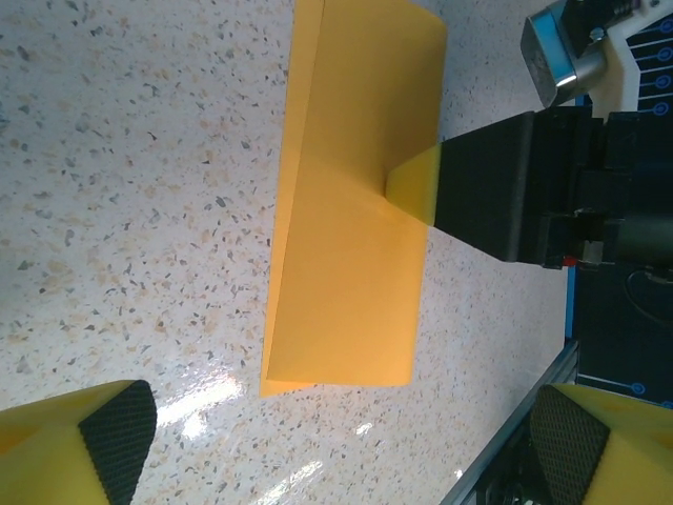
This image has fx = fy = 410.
Between the surface at (610, 128) and the surface at (437, 18), the one that comes first in depth is the surface at (610, 128).
The surface at (12, 175) appears at a camera distance of 0.112m.
For the surface at (162, 22) versus the surface at (339, 97), the deeper object is the surface at (339, 97).
